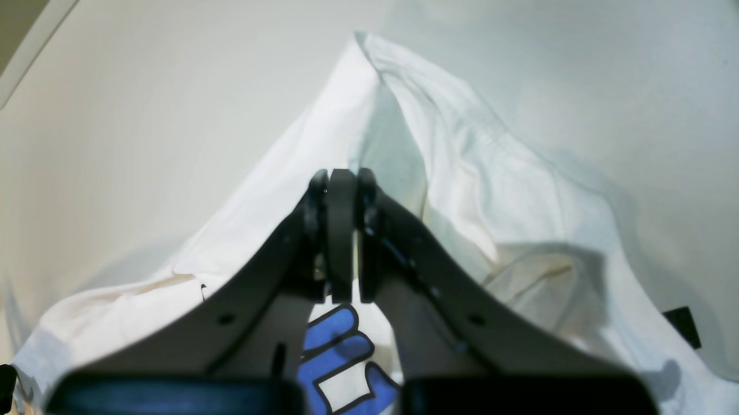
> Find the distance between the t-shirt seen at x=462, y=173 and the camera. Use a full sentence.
In this image, the depth of the t-shirt seen at x=462, y=173 is roughly 0.180 m.
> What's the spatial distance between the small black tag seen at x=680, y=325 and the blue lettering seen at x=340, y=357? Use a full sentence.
Measured in 3D, the distance from the small black tag seen at x=680, y=325 to the blue lettering seen at x=340, y=357 is 0.179 m.
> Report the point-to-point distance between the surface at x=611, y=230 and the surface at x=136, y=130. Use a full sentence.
Measured point to point, the surface at x=611, y=230 and the surface at x=136, y=130 are 0.364 m apart.
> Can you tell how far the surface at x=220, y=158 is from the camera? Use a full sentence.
The picture puts the surface at x=220, y=158 at a depth of 0.248 m.
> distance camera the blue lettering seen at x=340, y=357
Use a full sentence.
The range from the camera to the blue lettering seen at x=340, y=357 is 0.204 m.
